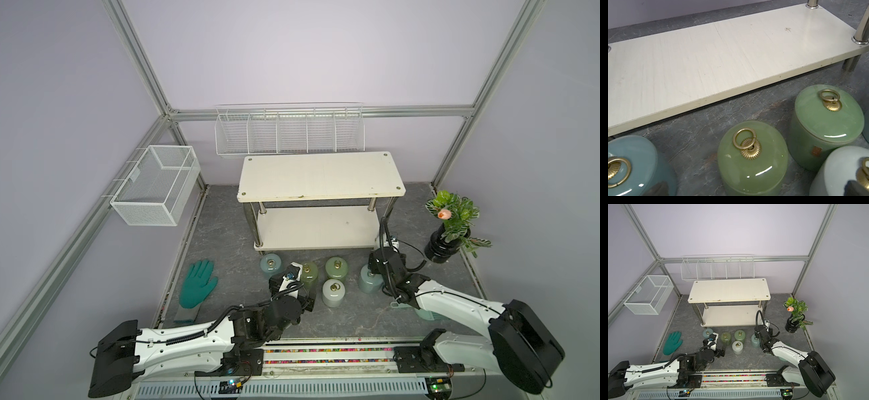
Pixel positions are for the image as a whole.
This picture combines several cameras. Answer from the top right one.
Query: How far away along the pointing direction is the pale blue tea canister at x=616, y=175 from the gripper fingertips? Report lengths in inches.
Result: 2.0 in
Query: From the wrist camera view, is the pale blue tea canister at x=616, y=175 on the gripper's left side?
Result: yes
